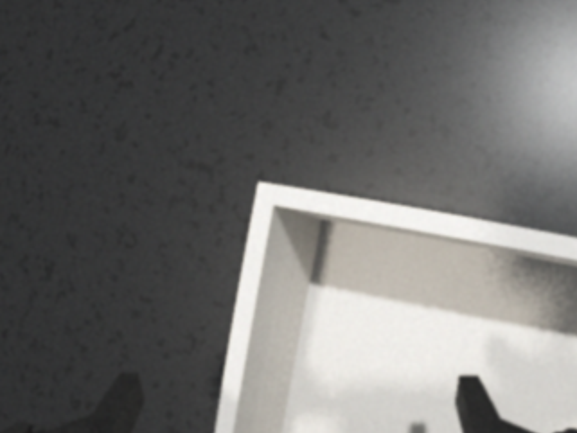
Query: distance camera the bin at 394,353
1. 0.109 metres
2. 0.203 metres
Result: 2
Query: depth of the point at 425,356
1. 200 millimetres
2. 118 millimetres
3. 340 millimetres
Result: 1
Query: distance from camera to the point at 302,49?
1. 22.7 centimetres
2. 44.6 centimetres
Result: 1
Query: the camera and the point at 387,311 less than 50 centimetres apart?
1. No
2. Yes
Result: 2
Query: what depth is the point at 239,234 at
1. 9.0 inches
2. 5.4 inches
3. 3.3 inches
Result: 1
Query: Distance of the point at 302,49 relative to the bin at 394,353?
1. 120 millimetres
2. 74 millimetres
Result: 1
